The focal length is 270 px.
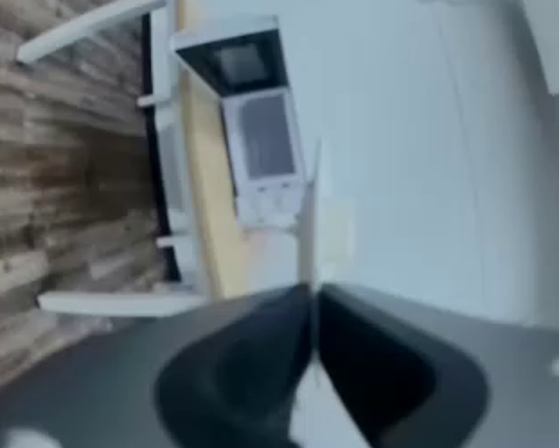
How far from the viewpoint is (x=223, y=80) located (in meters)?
0.683

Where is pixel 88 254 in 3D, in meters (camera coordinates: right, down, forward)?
(-0.838, 0.172, 1.124)

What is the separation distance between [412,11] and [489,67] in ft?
2.353

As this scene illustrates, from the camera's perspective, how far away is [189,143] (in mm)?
636

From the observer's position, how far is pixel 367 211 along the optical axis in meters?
1.674

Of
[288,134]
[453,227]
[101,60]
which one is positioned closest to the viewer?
[288,134]

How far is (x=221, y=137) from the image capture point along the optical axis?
2.755ft

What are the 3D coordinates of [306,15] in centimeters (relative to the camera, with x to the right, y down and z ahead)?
(14.9, -132.0, 138.8)

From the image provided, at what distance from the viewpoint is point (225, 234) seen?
788 millimetres

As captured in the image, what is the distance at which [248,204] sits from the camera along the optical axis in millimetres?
872

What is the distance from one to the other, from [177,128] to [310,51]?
124.8 centimetres

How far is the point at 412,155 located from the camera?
157.4cm

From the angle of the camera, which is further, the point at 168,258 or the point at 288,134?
the point at 168,258

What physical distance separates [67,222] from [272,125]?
3.062ft

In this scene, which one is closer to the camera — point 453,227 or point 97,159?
point 97,159

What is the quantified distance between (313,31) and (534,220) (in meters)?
2.213

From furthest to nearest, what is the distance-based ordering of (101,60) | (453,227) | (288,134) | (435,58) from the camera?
(453,227), (435,58), (101,60), (288,134)

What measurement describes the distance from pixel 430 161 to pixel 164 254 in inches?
71.75

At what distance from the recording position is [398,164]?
1593 mm

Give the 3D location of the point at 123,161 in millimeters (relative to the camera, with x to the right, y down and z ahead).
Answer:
(-874, -308, 1391)

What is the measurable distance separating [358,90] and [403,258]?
1.143 metres

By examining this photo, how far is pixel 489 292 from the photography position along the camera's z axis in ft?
5.838
